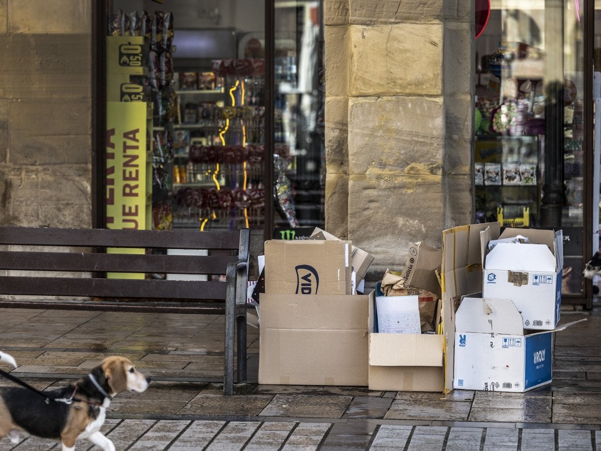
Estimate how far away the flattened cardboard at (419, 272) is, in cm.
1441.4
